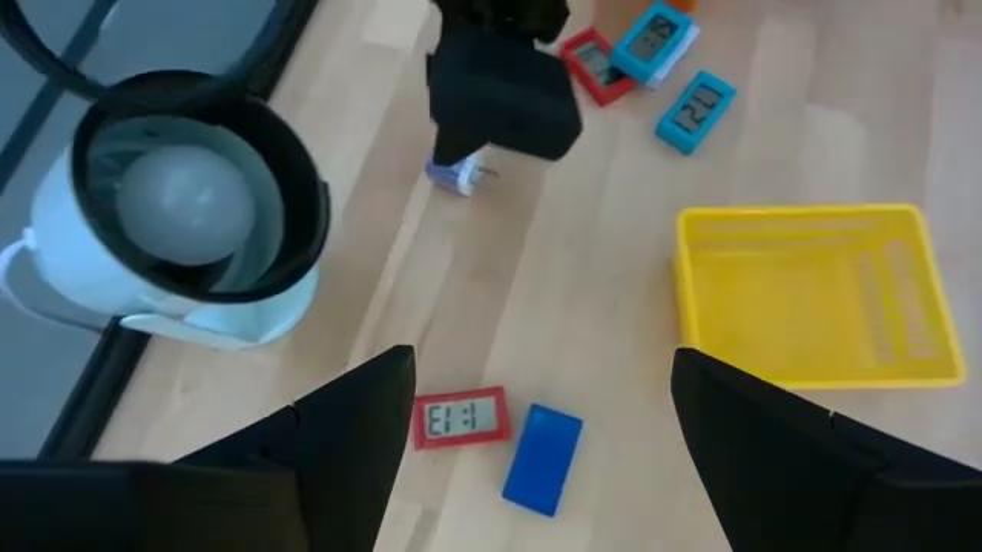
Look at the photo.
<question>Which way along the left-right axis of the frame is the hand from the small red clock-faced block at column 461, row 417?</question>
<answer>Right</answer>
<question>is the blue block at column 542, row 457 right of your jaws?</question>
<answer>Yes</answer>
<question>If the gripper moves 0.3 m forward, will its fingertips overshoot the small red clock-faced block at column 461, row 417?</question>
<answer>Yes</answer>
